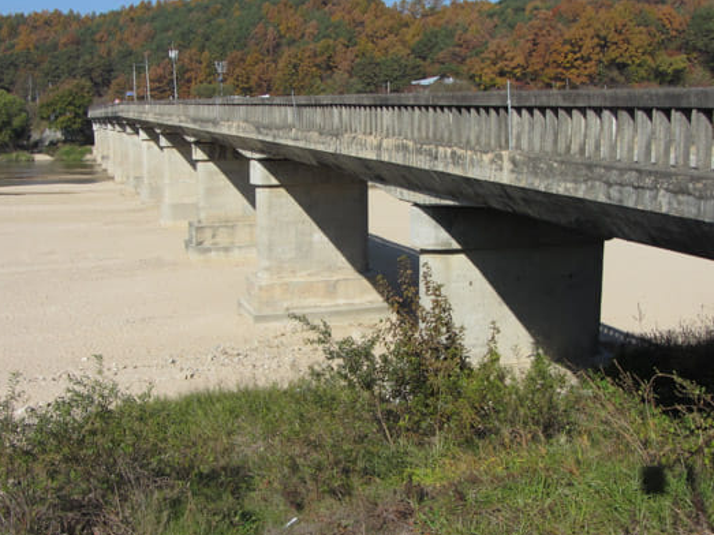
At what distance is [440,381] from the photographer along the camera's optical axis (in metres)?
8.13

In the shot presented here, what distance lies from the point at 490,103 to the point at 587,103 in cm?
172

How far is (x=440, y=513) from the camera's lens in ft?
20.6

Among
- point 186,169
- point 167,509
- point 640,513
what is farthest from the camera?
point 186,169

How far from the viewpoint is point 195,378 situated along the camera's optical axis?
14.3 metres

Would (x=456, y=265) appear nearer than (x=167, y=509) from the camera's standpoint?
No

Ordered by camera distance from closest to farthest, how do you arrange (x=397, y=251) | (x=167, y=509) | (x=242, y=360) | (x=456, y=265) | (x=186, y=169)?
(x=167, y=509), (x=456, y=265), (x=242, y=360), (x=397, y=251), (x=186, y=169)

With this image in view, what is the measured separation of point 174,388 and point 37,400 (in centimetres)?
218

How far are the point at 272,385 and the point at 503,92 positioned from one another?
20.5 feet

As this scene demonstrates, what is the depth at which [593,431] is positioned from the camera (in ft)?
25.7

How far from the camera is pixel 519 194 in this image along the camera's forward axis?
842 cm

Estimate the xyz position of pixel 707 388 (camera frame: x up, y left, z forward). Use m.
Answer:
(-1.37, -3.97, 9.13)

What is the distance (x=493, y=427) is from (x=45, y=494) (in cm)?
432

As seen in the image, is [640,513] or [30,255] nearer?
[640,513]

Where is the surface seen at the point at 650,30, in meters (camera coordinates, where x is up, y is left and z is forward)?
(12.42, -15.39, 41.75)

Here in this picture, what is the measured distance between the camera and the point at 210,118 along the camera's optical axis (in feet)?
78.1

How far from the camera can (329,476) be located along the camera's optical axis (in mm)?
7519

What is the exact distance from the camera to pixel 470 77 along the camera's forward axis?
5488 cm

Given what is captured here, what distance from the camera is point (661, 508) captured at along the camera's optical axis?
594cm

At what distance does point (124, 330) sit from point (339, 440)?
1088 centimetres

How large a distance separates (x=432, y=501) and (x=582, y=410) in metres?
2.94

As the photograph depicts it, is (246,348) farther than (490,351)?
Yes

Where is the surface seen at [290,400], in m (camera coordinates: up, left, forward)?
(-1.85, 0.93, 11.13)
